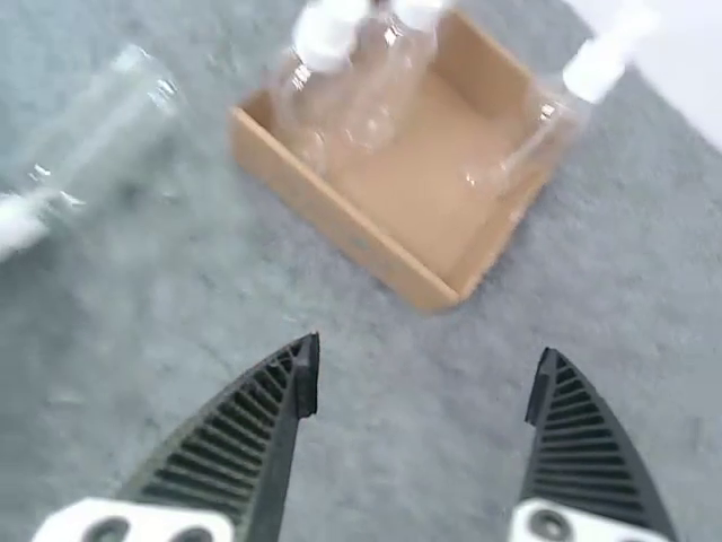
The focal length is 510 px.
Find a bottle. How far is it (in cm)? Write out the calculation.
Location: (76, 158)
Edge pixels: (47, 125), (109, 192)
Size in pixels = sqrt((109 - 47)^2 + (192 - 125)^2) = 91 px
Physical size ≈ 5.3 cm
Depth = focal length * physical size / size in pixels = 510 * 5.3 / 91 = 29.7 cm
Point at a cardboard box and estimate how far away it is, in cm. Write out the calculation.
Location: (404, 213)
Edge pixels: (325, 234), (489, 38)
Size in pixels = sqrt((489 - 325)^2 + (234 - 38)^2) = 256 px
Physical size ≈ 16.0 cm
Depth = focal length * physical size / size in pixels = 510 * 16.0 / 256 = 31.9 cm
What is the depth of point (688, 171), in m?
0.401
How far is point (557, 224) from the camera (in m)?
0.358
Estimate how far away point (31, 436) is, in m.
0.255
